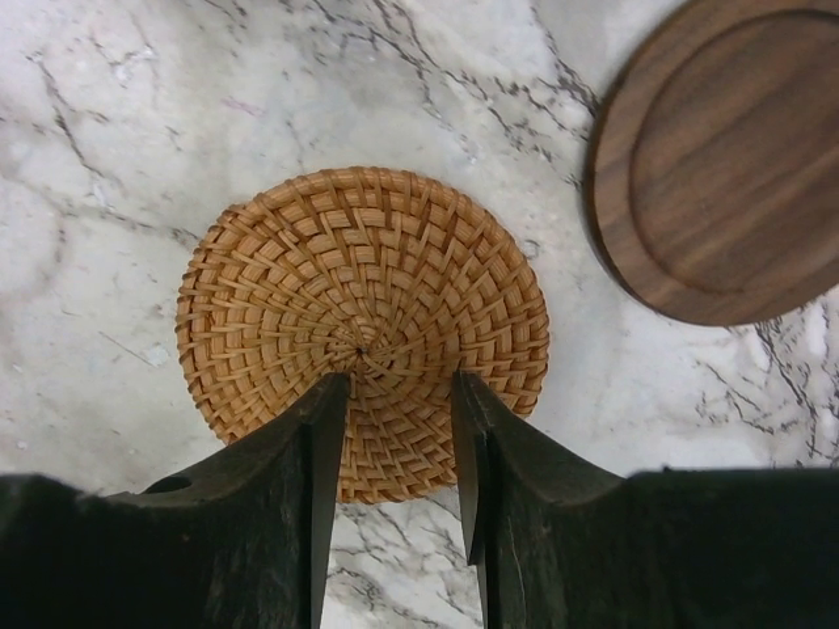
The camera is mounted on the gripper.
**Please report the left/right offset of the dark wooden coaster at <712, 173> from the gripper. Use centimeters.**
8.3 cm right, approximately.

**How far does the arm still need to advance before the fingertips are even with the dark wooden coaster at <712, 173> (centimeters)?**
3.1 cm or so.

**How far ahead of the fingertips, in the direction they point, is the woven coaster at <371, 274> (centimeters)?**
1.7 cm forward.

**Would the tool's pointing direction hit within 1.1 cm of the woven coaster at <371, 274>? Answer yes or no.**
no

